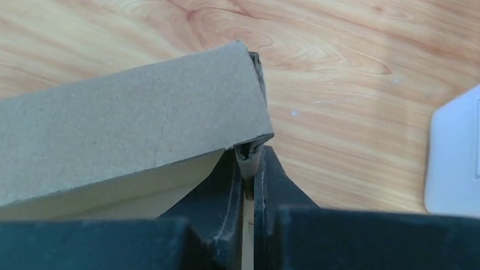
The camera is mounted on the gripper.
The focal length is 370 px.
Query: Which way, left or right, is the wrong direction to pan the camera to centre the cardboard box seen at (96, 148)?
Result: Right
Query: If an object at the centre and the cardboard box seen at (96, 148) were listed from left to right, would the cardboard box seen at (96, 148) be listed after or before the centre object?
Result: Before
